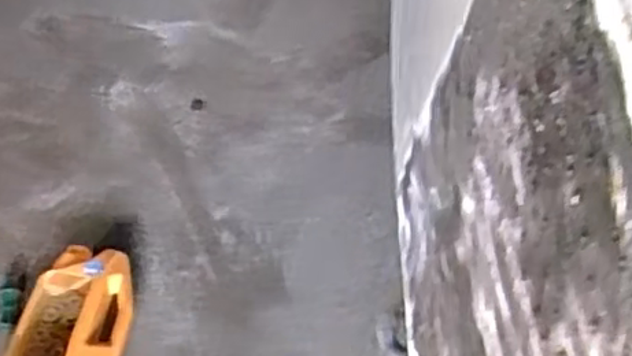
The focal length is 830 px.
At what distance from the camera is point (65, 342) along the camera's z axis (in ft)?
4.124

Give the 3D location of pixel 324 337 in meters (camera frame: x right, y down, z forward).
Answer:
(0.013, 0.249, 1.288)

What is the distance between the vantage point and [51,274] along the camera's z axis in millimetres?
1297

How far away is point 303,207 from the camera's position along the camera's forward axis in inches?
57.28

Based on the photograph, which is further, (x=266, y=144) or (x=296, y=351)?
(x=266, y=144)

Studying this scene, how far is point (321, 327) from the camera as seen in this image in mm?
1298

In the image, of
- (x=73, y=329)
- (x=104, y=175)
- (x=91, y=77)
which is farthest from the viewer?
(x=91, y=77)

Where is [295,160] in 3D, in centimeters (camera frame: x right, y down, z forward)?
(-3.8, -3.2, 153.7)

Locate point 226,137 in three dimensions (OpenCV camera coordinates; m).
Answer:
(-0.168, -0.076, 1.558)

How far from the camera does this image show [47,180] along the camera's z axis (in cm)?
150.1

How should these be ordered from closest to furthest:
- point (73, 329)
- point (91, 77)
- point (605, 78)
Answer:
point (605, 78)
point (73, 329)
point (91, 77)

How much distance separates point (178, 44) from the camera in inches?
67.67

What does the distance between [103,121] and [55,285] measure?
361 millimetres

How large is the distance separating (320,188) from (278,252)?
0.523ft

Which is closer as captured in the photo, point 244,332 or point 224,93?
point 244,332

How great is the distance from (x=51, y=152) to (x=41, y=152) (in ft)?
0.062

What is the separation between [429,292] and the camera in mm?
370

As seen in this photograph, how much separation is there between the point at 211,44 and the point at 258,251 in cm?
52.7

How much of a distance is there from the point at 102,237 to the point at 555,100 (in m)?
1.296

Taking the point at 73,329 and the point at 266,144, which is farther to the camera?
the point at 266,144

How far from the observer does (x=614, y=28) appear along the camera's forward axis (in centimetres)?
17.4

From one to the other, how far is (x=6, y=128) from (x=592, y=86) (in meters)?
1.522

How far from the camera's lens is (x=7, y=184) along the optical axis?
1.497 metres
